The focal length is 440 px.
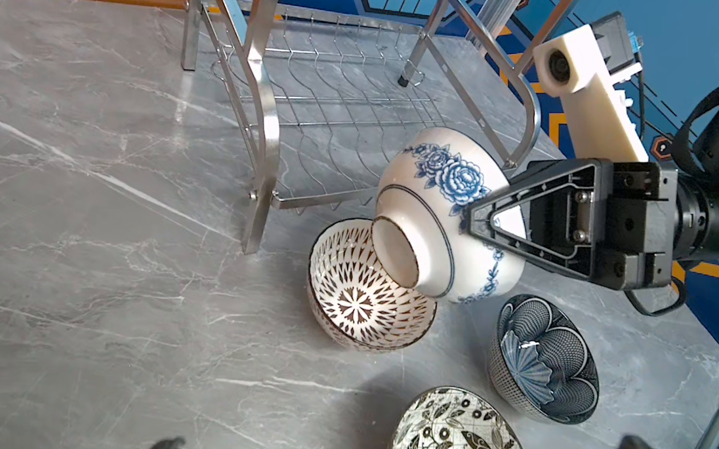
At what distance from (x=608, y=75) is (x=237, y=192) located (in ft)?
1.072

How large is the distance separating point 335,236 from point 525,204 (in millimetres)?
176

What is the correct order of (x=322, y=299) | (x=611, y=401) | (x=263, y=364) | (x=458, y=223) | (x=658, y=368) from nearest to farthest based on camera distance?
(x=458, y=223), (x=263, y=364), (x=322, y=299), (x=611, y=401), (x=658, y=368)

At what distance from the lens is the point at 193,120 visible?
46.5cm

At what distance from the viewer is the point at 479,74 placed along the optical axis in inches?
31.57

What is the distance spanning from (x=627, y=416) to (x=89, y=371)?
50.2cm

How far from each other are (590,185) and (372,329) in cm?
21.5

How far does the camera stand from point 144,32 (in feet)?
1.682

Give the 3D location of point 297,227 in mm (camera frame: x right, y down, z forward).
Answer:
(-58, 2, 436)

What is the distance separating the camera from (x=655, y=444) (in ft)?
1.482

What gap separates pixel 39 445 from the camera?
0.275 meters

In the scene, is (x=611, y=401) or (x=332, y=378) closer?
(x=332, y=378)

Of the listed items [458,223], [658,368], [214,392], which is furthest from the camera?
[658,368]

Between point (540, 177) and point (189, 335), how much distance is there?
26.6 centimetres

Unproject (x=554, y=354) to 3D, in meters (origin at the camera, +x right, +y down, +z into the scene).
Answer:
(0.196, 0.122, 0.429)

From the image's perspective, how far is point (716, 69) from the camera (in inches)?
24.09

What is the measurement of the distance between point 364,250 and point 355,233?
0.021 meters

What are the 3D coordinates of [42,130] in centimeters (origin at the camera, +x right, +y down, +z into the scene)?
(-26.1, -7.4, 39.3)

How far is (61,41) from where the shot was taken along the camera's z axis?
1.500 ft

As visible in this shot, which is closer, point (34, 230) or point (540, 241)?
point (540, 241)

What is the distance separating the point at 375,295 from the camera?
0.405 metres

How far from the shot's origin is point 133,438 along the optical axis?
292 mm

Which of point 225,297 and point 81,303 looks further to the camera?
point 225,297
